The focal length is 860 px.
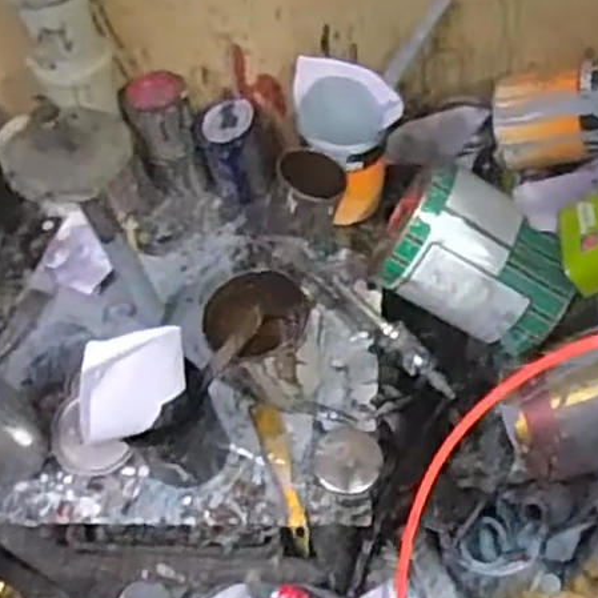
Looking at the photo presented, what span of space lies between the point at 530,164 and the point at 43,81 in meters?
0.578

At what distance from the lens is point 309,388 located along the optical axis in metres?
0.990

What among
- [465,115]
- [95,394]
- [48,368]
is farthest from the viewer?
[465,115]

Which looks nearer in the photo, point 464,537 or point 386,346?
point 386,346

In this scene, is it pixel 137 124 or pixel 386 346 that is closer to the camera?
pixel 386 346

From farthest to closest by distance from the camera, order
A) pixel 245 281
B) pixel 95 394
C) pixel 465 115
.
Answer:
pixel 465 115 > pixel 245 281 > pixel 95 394

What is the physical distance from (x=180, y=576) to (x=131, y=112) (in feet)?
2.439

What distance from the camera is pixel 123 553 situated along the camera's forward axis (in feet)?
4.721

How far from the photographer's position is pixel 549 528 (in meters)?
1.220

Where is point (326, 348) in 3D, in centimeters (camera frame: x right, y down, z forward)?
(3.5, 6.1, 105.4)

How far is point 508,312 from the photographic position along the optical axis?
991mm

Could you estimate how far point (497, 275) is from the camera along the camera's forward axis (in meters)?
0.982

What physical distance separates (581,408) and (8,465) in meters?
0.649

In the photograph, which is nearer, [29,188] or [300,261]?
[29,188]

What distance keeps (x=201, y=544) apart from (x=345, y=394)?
19.25 inches

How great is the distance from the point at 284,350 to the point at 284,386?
5.0cm

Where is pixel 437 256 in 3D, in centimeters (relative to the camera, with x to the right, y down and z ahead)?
(16.1, -4.8, 99.3)

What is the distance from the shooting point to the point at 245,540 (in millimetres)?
1348

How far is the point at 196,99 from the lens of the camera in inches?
46.88

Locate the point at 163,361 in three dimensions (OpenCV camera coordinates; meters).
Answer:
(-0.130, 0.063, 0.855)

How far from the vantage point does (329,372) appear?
1.037 m

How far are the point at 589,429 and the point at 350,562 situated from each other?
1.739 ft

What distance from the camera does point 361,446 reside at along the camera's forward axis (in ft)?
3.107
